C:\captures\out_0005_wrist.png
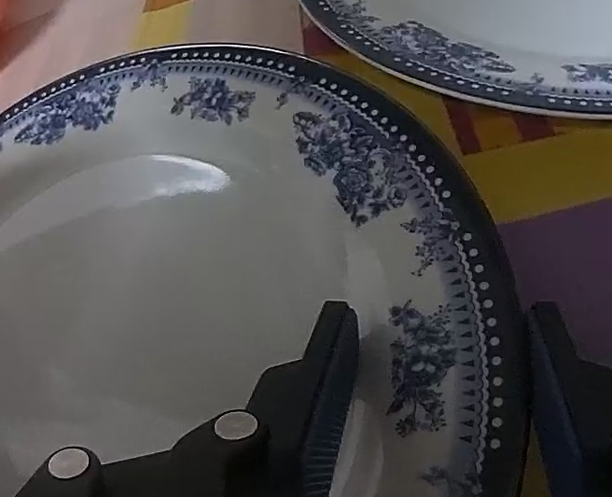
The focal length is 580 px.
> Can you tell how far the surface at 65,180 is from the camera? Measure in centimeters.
17.8
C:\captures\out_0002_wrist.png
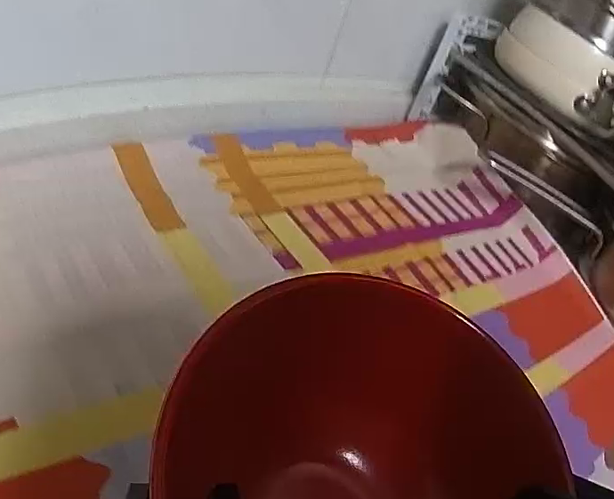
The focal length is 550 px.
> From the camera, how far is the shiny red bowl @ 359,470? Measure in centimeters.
16.4
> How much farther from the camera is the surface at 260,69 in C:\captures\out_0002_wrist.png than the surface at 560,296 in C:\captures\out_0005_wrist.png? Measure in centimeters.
35.3
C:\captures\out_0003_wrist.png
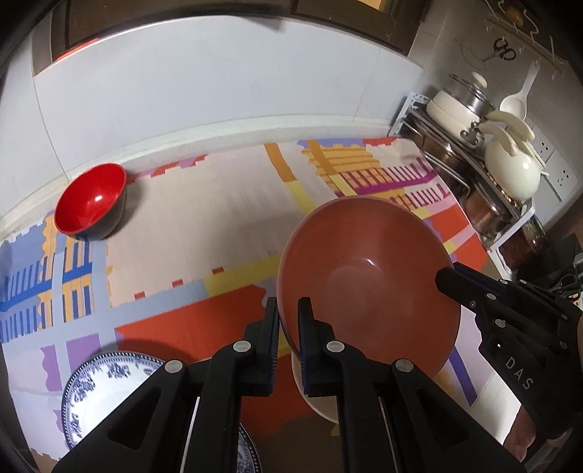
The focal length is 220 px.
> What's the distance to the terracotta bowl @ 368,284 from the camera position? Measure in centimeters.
15.8
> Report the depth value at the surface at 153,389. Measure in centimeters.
5.1
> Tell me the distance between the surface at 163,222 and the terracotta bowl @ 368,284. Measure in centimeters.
25.4
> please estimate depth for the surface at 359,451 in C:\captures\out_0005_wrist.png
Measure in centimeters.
11.3
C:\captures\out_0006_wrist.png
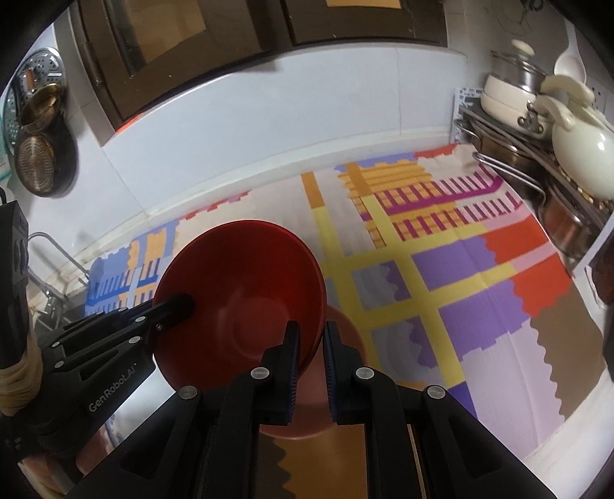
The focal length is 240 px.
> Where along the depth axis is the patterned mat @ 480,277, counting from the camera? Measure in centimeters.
25.9
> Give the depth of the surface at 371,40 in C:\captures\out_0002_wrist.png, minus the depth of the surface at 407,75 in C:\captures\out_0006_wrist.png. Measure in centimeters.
22.4
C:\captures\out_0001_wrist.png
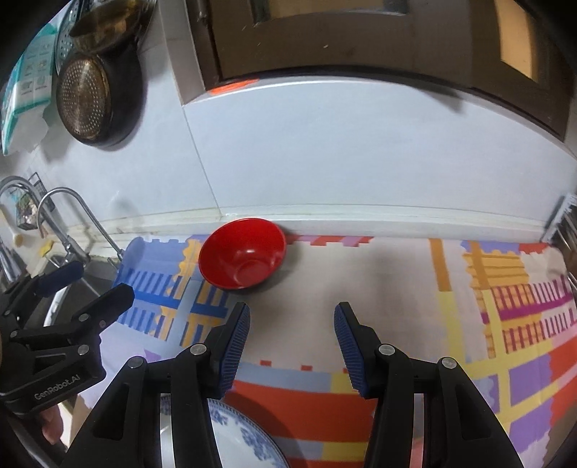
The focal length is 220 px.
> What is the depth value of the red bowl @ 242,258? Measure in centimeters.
33.1
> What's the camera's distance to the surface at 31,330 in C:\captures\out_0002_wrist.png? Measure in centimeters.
27.6
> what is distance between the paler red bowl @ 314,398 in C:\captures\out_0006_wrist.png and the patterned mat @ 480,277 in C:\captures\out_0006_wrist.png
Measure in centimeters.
26.0
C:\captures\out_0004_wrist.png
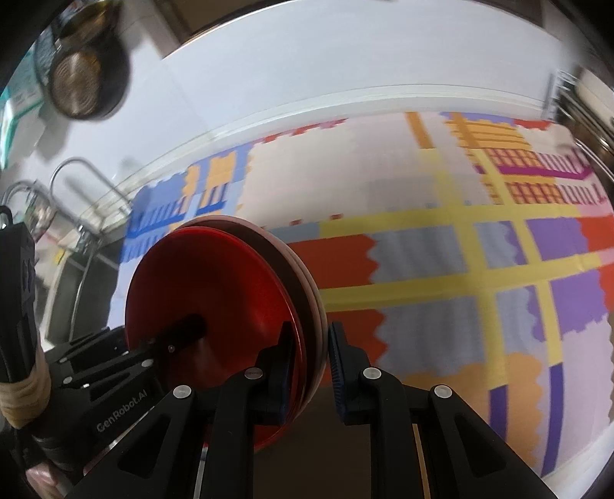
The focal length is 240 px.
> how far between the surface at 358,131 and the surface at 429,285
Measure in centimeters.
26.5
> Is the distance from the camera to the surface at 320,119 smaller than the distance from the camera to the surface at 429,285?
Nope
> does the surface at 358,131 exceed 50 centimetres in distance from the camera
Nope
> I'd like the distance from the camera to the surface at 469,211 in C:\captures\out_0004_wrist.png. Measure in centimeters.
23.2
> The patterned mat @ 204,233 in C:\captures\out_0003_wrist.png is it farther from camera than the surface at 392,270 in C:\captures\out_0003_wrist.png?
Yep
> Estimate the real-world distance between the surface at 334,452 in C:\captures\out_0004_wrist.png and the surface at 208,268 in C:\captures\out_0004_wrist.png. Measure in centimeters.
19.0
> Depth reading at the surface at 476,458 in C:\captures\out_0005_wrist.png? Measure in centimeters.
9.9
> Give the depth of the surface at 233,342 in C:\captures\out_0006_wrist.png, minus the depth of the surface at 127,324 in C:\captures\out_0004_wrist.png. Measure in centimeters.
4.4
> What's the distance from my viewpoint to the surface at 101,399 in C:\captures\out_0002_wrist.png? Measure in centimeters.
26.1
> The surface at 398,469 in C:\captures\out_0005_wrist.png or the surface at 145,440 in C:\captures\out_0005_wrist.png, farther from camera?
surface at 145,440 in C:\captures\out_0005_wrist.png
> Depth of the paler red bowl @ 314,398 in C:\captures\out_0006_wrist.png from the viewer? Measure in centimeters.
16.3
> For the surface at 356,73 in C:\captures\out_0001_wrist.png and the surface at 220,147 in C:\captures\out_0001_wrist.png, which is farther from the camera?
surface at 220,147 in C:\captures\out_0001_wrist.png
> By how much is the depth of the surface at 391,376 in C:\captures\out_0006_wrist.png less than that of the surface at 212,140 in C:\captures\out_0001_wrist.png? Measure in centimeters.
4.9
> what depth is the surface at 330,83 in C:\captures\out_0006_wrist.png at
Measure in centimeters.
32.0
